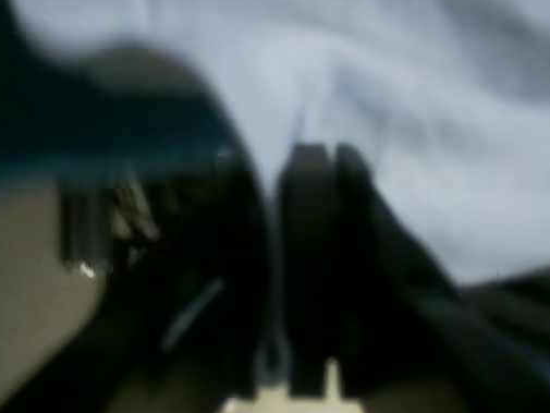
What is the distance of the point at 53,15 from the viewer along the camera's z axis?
0.131 m

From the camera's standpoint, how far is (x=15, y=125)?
0.446 ft

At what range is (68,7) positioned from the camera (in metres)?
0.131

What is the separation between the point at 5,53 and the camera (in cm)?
13.3

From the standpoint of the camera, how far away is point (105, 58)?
0.134m

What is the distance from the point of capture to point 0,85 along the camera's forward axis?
0.133 metres

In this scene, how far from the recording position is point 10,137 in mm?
136

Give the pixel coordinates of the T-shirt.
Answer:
(516, 36)

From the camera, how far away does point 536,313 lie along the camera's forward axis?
0.306m
